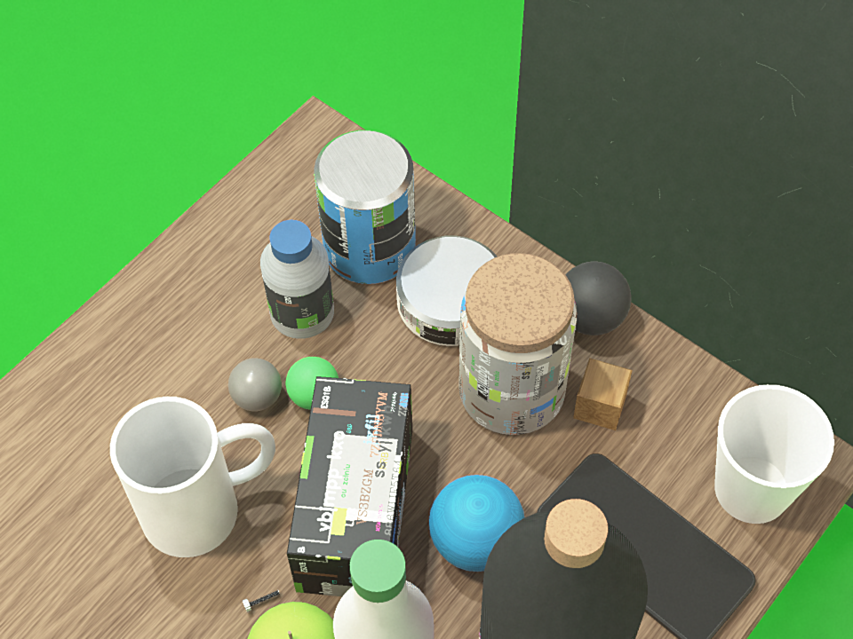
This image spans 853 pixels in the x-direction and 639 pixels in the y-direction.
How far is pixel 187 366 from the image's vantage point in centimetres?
111.3

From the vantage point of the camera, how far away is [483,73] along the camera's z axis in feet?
7.12

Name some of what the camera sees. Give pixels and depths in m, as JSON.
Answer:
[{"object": "ball", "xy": [306, 379], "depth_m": 1.063}, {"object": "box", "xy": [348, 479], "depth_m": 0.983}]

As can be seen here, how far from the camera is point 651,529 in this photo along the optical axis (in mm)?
1032

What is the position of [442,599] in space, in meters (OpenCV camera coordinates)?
(0.011, 0.196, 1.015)

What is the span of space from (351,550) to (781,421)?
0.32m

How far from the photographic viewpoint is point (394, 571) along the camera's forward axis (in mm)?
782

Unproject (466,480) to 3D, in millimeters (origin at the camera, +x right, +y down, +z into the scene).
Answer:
(28, 111, 998)

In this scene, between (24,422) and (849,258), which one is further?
(849,258)

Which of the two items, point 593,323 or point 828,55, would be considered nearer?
point 593,323

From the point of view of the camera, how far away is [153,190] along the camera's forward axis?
6.771ft

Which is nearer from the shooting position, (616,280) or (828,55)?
(616,280)

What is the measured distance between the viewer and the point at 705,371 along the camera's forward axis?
1107 millimetres

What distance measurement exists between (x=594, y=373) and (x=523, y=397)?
6.9cm

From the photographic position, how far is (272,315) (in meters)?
1.12

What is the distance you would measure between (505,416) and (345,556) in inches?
6.67

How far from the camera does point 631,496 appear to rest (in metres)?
1.04

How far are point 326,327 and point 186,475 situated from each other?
0.16 metres
